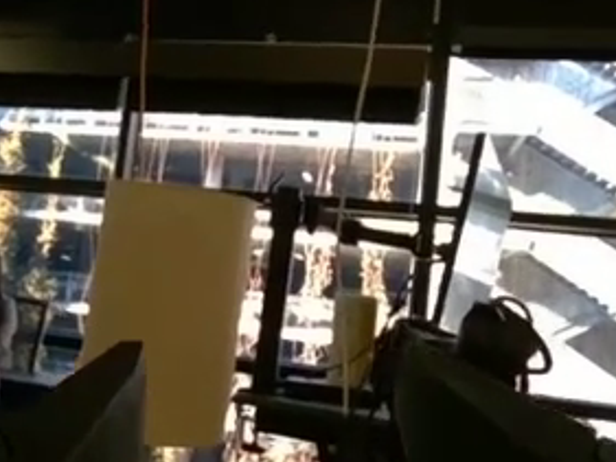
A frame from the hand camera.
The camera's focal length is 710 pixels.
The spot at pixel column 143, row 93 appears at a camera distance of 355 centimetres.
The depth of the spot at pixel column 332, row 123 is 345 centimetres.
The estimated depth of the spot at pixel column 603, row 384 from the camera is 333 centimetres.
From the lens, the spot at pixel column 590, row 104 is about 344 centimetres away.
The z-distance from the camera to the spot at pixel column 84, row 152 is 359 centimetres.
distance from the spot at pixel column 143, row 93 to the spot at pixel column 603, row 384 is roughly 255 centimetres
The spot at pixel column 439, row 195 is at a depth of 343 centimetres.
